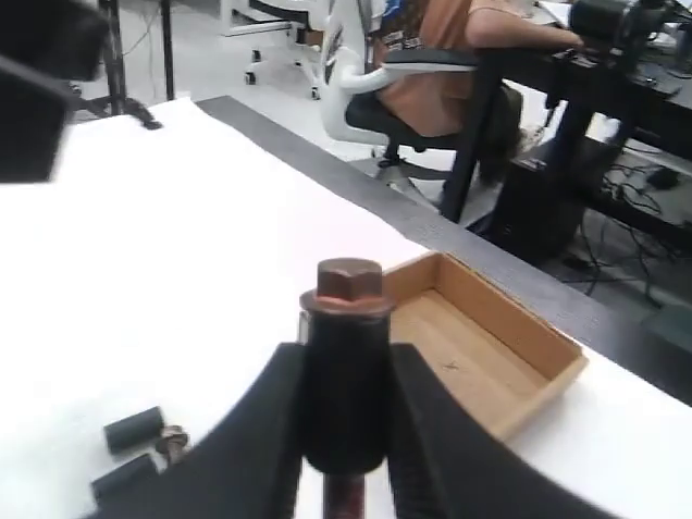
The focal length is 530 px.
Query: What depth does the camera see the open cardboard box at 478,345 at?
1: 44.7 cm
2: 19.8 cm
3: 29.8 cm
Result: 1: 44.7 cm
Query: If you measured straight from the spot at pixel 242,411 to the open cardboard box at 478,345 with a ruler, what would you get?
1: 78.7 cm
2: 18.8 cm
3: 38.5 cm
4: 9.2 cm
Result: 3: 38.5 cm
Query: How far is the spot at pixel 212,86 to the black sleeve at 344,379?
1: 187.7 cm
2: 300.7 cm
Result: 2: 300.7 cm
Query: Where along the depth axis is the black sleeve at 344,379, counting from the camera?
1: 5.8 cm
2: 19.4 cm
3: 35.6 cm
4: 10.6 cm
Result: 4: 10.6 cm
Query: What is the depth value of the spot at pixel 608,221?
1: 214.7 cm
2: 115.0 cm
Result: 1: 214.7 cm
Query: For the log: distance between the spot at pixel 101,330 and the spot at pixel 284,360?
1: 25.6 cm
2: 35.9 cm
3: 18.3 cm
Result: 2: 35.9 cm
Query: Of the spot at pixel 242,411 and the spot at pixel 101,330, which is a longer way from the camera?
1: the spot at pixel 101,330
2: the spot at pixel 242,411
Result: 1: the spot at pixel 101,330
